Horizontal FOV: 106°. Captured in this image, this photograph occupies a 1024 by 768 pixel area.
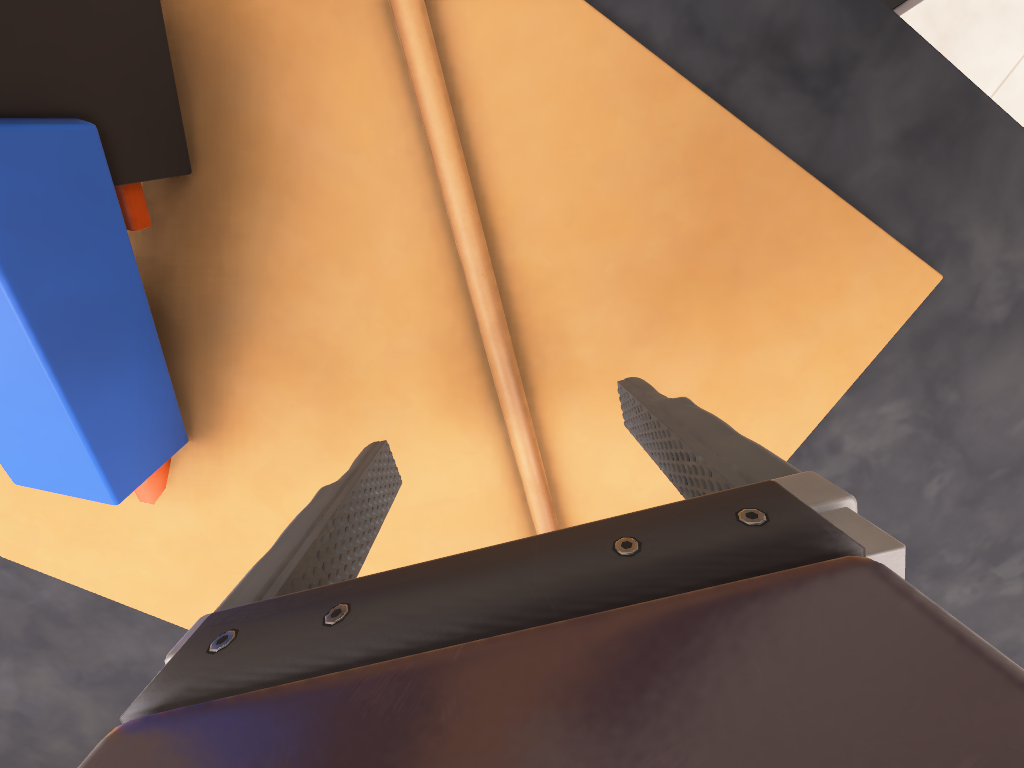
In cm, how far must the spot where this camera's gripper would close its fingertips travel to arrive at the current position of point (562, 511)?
10.4

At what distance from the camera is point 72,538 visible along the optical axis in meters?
0.258

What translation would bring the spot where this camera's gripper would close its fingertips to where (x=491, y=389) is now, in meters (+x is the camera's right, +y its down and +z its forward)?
(-0.010, -0.020, 0.051)

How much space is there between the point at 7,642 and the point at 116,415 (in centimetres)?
29.0

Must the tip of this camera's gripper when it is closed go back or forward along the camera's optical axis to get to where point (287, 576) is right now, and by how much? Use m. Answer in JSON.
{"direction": "back", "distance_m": 0.085}

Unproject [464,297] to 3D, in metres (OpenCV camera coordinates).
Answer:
(-0.027, -0.049, 0.220)

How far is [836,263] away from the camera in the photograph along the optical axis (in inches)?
8.60

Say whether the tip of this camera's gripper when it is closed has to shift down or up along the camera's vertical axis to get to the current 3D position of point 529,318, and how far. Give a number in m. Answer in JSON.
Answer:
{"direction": "up", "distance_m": 0.061}

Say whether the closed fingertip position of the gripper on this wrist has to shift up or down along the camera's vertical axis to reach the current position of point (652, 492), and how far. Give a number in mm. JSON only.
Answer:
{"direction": "down", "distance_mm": 49}

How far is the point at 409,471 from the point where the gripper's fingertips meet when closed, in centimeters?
9.7

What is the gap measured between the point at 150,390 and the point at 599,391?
244 millimetres

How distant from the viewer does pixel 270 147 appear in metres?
0.198

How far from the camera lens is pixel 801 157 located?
0.703 feet

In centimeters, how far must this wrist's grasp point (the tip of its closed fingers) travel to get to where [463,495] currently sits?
9.1

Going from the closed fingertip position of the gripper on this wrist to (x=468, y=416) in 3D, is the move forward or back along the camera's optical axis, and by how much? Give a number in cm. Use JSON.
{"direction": "forward", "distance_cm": 5.5}

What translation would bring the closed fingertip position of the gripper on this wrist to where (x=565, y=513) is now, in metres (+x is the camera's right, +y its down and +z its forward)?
(0.039, 0.064, 0.076)

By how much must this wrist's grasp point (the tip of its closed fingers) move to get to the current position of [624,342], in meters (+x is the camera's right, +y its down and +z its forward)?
(0.069, -0.048, 0.044)

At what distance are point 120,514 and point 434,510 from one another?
205 mm

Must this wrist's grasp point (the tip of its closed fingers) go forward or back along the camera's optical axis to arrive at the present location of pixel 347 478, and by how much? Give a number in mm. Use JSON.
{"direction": "back", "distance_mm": 36}

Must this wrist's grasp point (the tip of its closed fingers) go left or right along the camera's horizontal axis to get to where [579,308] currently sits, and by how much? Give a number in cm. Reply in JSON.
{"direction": "right", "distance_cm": 4.1}
